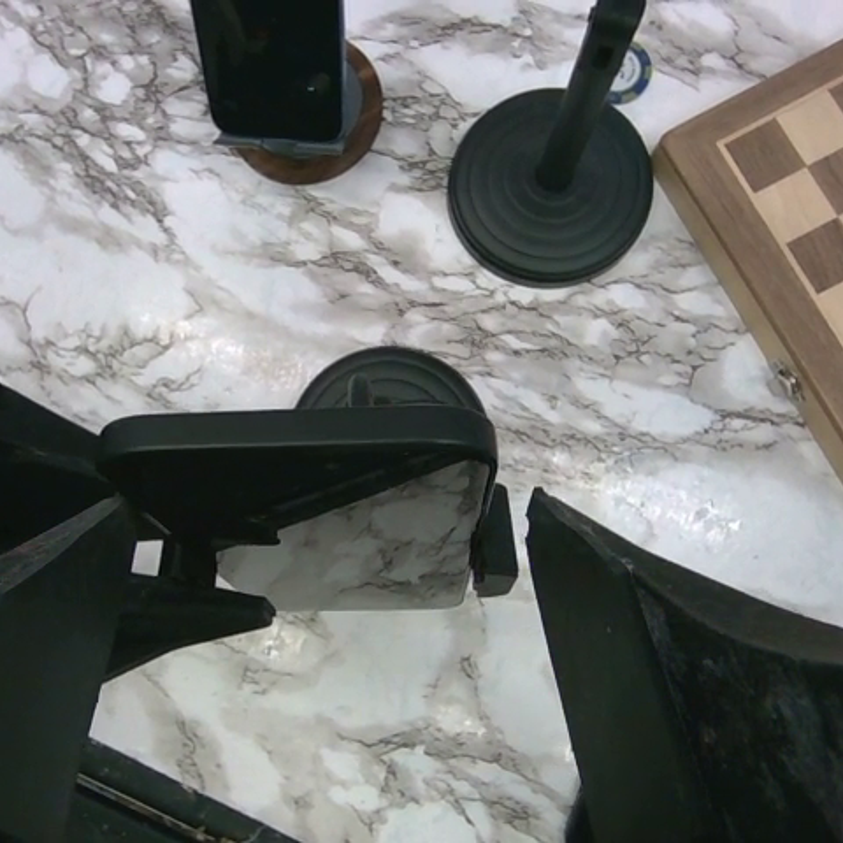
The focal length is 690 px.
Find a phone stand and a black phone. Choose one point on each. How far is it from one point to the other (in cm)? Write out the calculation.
Phone stand: pixel (552, 171), depth ≈ 35.7 cm
Black phone: pixel (271, 53), depth ≈ 32.5 cm
Offset in the image plane ≈ 14.9 cm
Depth offset = 35.7 − 32.5 = 3.2 cm
Distance = √(offset in the image plane² + depth offset²) = √(14.9² + 3.2²) = 15.2 cm
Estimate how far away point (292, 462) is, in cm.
13.3
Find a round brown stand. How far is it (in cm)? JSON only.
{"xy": [278, 167], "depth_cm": 40.4}
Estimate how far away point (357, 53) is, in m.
0.40
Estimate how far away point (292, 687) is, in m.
0.38
